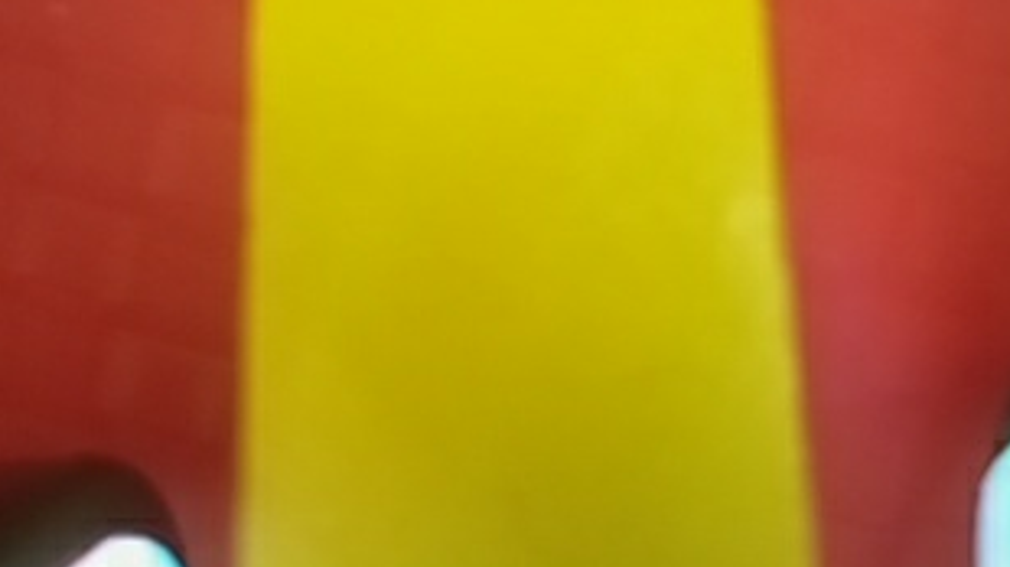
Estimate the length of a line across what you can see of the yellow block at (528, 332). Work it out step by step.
True size ≈ 3.5 cm
Endpoints: (242, 332), (796, 332)
Size in the image = 796 - 242 = 554 px
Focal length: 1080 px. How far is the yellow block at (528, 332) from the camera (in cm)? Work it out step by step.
Distance from the camera = focal length × true size / size in the image = 1080 × 3.5 / 554 = 6.8 cm
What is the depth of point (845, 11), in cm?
7.9
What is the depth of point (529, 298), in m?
0.068
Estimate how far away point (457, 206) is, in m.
0.069
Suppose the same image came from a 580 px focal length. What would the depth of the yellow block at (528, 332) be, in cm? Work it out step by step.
Distance from the camera = focal length × true size / size in the image = 580 × 3.5 / 554 = 3.7 cm
